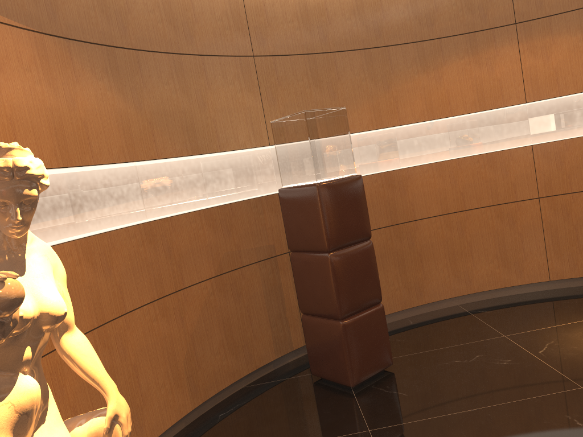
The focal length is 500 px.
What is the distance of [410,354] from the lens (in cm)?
405

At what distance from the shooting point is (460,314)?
15.6ft

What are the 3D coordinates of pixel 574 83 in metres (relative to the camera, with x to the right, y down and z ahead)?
(2.63, -1.25, 4.69)

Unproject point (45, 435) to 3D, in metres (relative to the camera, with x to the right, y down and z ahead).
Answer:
(-0.76, 0.67, 1.57)

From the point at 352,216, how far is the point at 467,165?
74.5 inches

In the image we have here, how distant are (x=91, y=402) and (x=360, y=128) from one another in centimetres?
316

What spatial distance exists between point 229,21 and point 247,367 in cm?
276

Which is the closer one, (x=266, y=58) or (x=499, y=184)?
(x=266, y=58)

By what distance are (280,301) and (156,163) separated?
1574mm

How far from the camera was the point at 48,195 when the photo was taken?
2675 mm

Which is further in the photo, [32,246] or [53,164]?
[53,164]

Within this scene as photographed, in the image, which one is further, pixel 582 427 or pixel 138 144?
pixel 138 144

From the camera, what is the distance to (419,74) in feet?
15.7

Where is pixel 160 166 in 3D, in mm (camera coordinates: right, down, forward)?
(-905, -359, 3483)

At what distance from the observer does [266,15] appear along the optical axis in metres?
4.25

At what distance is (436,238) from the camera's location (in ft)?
16.1

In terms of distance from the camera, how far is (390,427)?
3.03 metres

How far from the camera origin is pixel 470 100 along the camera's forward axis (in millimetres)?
4839

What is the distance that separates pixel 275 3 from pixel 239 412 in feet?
10.8

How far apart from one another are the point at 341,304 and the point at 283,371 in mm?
1017

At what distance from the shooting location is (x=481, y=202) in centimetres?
493

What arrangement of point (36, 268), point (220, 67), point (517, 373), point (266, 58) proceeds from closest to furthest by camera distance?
point (36, 268) < point (517, 373) < point (220, 67) < point (266, 58)

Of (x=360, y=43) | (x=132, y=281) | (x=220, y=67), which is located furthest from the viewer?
(x=360, y=43)
